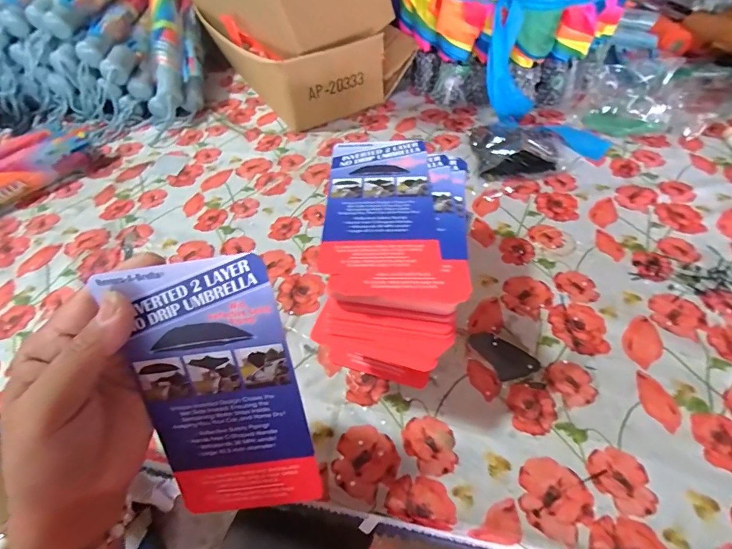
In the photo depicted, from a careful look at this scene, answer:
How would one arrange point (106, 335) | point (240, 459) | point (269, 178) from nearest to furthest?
point (106, 335), point (240, 459), point (269, 178)

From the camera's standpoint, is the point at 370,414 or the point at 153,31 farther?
the point at 153,31

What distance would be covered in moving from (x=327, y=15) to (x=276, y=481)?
59.4cm

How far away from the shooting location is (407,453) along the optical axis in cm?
28.2

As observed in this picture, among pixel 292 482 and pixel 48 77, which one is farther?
pixel 48 77

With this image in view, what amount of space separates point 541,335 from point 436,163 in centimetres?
18.2

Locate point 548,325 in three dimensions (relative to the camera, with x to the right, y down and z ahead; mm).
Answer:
(167, 47, 346)

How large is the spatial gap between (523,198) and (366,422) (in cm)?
32.7

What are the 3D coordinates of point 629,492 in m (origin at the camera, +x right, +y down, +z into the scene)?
(0.180, 0.149, 0.258)

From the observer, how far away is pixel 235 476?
0.766ft

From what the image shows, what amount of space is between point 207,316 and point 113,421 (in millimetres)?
74

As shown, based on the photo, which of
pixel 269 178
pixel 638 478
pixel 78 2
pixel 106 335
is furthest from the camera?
pixel 78 2

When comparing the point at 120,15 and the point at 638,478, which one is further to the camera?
the point at 120,15

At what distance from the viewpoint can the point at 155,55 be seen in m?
0.609

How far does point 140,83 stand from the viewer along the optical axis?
0.606 metres

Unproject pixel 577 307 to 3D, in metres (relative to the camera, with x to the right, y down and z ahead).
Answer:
(0.199, 0.032, 0.356)

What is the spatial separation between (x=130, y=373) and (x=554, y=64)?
64.4 cm

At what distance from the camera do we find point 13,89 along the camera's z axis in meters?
0.602

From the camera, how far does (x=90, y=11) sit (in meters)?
0.615

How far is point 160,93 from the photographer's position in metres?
0.590

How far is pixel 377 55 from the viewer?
1.843ft

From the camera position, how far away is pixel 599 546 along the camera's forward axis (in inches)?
9.46

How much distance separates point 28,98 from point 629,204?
2.954ft
